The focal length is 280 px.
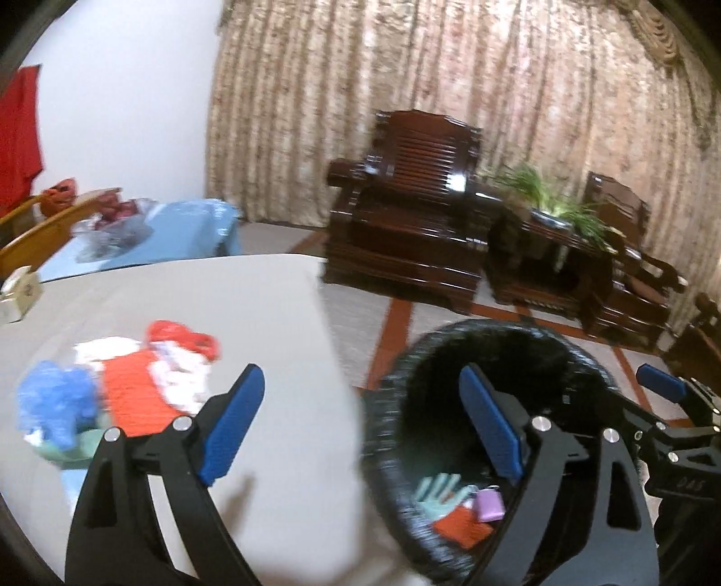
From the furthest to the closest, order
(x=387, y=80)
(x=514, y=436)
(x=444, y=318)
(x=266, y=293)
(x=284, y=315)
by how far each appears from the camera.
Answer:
1. (x=387, y=80)
2. (x=444, y=318)
3. (x=266, y=293)
4. (x=284, y=315)
5. (x=514, y=436)

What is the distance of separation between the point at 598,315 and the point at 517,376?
1.427 m

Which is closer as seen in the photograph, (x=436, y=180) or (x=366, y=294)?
(x=366, y=294)

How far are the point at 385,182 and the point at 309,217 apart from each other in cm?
78.4

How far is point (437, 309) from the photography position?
134.7 centimetres

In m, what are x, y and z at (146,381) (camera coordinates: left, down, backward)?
(0.194, 0.076, -0.184)

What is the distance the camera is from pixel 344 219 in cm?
126.8

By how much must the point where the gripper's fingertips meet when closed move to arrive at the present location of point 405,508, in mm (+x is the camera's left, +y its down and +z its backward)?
(-29, 109, -16)

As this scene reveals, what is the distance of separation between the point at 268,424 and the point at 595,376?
1.321 ft

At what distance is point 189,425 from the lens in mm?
64

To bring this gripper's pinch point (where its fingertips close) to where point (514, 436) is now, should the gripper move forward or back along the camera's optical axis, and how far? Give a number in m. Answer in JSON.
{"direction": "back", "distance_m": 0.066}

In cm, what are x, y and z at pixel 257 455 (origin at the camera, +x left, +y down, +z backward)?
(8.9, 13.3, -19.3)

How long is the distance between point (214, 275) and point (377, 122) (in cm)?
158.7

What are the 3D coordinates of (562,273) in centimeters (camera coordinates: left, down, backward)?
(-150.3, -17.0, -170.0)

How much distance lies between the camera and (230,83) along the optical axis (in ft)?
5.455

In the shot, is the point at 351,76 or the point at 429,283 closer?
the point at 429,283

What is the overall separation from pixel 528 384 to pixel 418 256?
0.983 metres

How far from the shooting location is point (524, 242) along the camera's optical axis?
129.0 centimetres

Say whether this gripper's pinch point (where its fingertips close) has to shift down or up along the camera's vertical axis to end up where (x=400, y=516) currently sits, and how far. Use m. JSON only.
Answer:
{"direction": "down", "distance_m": 0.115}

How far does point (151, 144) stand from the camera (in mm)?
1349

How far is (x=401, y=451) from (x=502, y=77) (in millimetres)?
2207

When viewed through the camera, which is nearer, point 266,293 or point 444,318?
point 266,293

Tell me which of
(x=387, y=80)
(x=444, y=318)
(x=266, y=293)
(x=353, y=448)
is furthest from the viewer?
(x=387, y=80)

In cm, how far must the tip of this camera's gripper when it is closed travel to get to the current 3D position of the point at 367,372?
85.5

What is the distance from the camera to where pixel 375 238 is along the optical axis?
127.3 centimetres

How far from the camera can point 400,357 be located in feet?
0.913

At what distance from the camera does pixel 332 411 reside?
0.245 metres
